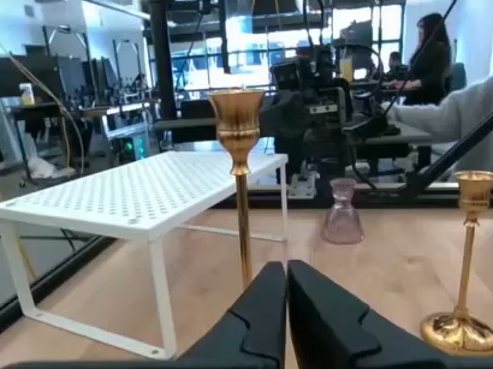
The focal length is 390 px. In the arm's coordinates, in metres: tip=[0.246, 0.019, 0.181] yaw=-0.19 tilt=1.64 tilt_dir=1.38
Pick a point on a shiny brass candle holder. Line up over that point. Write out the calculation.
Shiny brass candle holder: at (235, 103)
Going straight down, the gripper lands: below the picture
Error right in the picture ≈ -0.013 m
Error up in the picture ≈ 0.094 m
Picture right, in the arm's axes = (cos(yaw), sin(yaw)) = (cos(-0.19), sin(-0.19)) = (0.982, -0.189)
Picture up, in the arm's axes = (-sin(yaw), cos(yaw)) = (0.189, 0.982)
Move = error right · picture right + error up · picture up = -0.013 · (0.982, -0.189) + 0.094 · (0.189, 0.982) = (0.005, 0.095) m
Target = tip + move = (0.246, 0.019) + (0.005, 0.095) = (0.251, 0.114) m
Distance to move = √(0.005² + 0.095²) = 0.095 m
Lined up already (within 0.02 m)? 0.095 ≥ 0.02, so no
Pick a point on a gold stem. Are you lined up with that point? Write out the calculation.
Gold stem: at (243, 203)
Going straight down, the gripper lands: below the picture
Error right in the picture ≈ -0.012 m
Error up in the picture ≈ 0.110 m
Picture right, in the arm's axes = (cos(yaw), sin(yaw)) = (cos(-0.19), sin(-0.19)) = (0.982, -0.189)
Picture up, in the arm's axes = (-sin(yaw), cos(yaw)) = (0.189, 0.982)
Move = error right · picture right + error up · picture up = -0.012 · (0.982, -0.189) + 0.110 · (0.189, 0.982) = (0.009, 0.110) m
Target = tip + move = (0.246, 0.019) + (0.009, 0.110) = (0.255, 0.129) m
Distance to move = √(0.009² + 0.110²) = 0.110 m
Lined up (within 0.02 m)? 0.110 ≥ 0.02, so no
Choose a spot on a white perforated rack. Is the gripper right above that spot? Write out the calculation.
White perforated rack: at (136, 201)
Going straight down, the gripper lands: below the picture
Error right in the picture ≈ -0.126 m
Error up in the picture ≈ 0.282 m
Picture right, in the arm's axes = (cos(yaw), sin(yaw)) = (cos(-0.19), sin(-0.19)) = (0.982, -0.189)
Picture up, in the arm's axes = (-sin(yaw), cos(yaw)) = (0.189, 0.982)
Move = error right · picture right + error up · picture up = -0.126 · (0.982, -0.189) + 0.282 · (0.189, 0.982) = (-0.070, 0.301) m
Target = tip + move = (0.246, 0.019) + (-0.070, 0.301) = (0.176, 0.320) m
Distance to move = √((-0.070)² + 0.301²) = 0.309 m
Lined up (within 0.02 m)? 0.309 ≥ 0.02, so no
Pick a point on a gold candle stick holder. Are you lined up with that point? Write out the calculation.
Gold candle stick holder: at (453, 332)
Going straight down, the gripper lands: below the picture
Error right in the picture ≈ 0.171 m
Error up in the picture ≈ 0.212 m
Picture right, in the arm's axes = (cos(yaw), sin(yaw)) = (cos(-0.19), sin(-0.19)) = (0.982, -0.189)
Picture up, in the arm's axes = (-sin(yaw), cos(yaw)) = (0.189, 0.982)
Move = error right · picture right + error up · picture up = 0.171 · (0.982, -0.189) + 0.212 · (0.189, 0.982) = (0.208, 0.176) m
Target = tip + move = (0.246, 0.019) + (0.208, 0.176) = (0.454, 0.195) m
Distance to move = √(0.208² + 0.176²) = 0.272 m
Lined up (within 0.02 m)? 0.272 ≥ 0.02, so no
